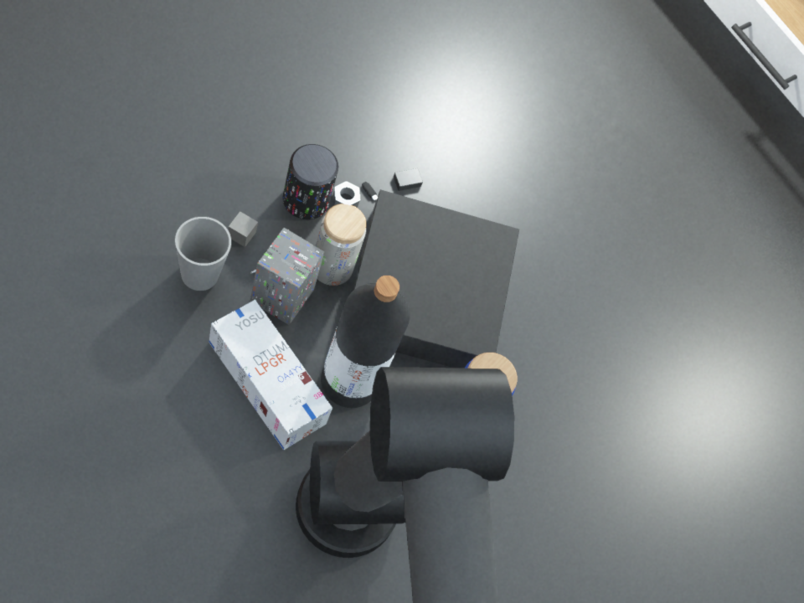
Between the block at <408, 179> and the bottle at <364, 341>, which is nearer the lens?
the bottle
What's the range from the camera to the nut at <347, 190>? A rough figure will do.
about 2.0 meters
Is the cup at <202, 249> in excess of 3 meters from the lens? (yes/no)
no
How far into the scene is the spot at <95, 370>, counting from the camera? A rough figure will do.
about 1.8 meters
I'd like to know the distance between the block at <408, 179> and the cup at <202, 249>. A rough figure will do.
about 0.4 meters
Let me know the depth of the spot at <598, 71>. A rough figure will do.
about 2.2 meters
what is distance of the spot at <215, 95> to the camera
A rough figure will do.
about 2.0 meters
